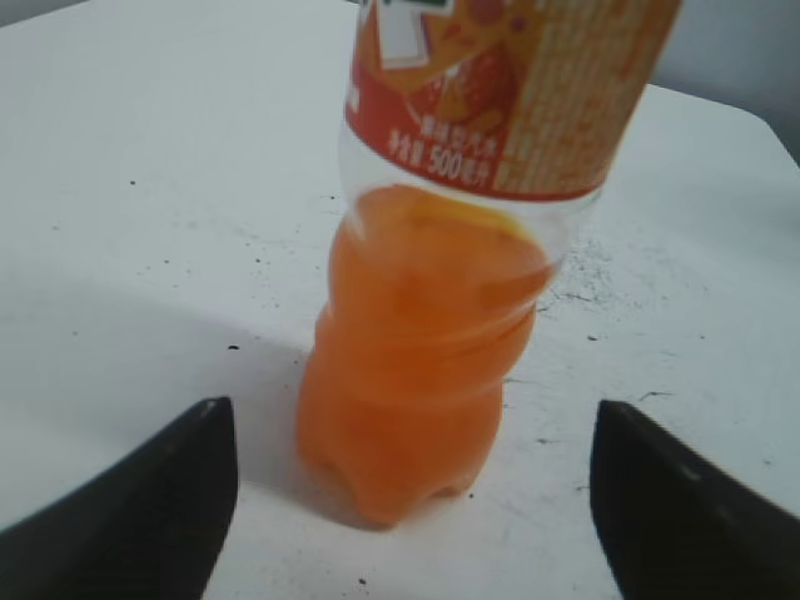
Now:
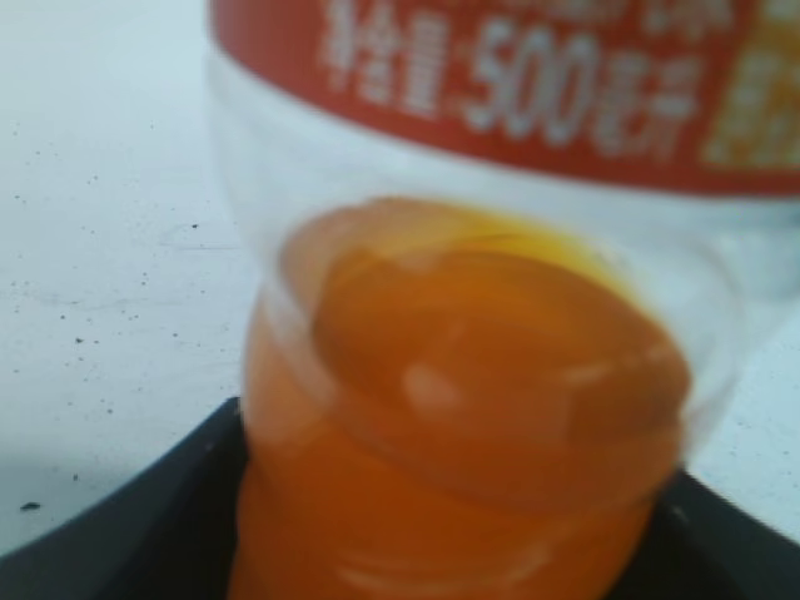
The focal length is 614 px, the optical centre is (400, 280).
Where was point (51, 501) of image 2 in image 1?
[244, 347]
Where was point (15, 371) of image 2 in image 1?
[220, 272]
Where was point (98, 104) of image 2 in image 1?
[267, 96]
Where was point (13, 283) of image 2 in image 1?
[216, 218]
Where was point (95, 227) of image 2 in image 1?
[266, 188]
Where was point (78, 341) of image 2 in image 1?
[257, 261]
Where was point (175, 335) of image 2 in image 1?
[317, 267]
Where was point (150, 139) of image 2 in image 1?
[303, 128]
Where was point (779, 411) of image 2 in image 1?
[742, 392]
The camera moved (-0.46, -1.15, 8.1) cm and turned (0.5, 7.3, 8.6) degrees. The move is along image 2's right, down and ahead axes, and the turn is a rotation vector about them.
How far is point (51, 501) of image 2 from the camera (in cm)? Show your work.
Match in image 1: (244, 347)
Lens distortion: small
Without the rotation = (244, 347) rotated by (-0.5, -7.3, -8.6) degrees = (170, 385)
Parallax in x = 170 - 51 = 119 px
Pixels from centre = 170 - 400 = -230 px
Depth = (focal length · move right - pixels from centre · move ahead) / parallax = (614 · (-0.46) - (-230) · 8.1) / 119 = (-282.44 - (-1863)) / 119 = 1580.56 / 119 = 13.3 cm
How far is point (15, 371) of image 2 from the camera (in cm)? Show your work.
Match in image 1: (220, 272)
Lens distortion: small
Without the rotation = (220, 272) rotated by (-0.5, -7.3, -8.6) degrees = (133, 311)
Parallax in x = 133 - 15 = 118 px
Pixels from centre = 133 - 400 = -267 px
Depth = (focal length · move right - pixels from centre · move ahead) / parallax = (614 · (-0.46) - (-267) · 8.1) / 118 = (-282.44 - (-2162.7)) / 118 = 1880.26 / 118 = 15.9 cm
